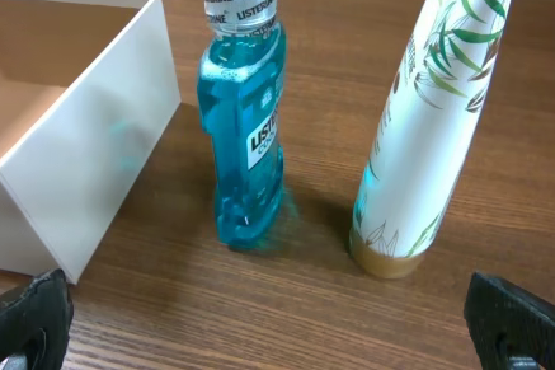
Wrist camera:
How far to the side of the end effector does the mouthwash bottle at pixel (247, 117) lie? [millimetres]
left by 16
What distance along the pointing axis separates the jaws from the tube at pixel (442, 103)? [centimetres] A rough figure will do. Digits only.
9
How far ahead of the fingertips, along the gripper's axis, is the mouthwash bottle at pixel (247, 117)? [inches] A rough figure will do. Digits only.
4
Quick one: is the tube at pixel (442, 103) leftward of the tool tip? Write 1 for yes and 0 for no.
0
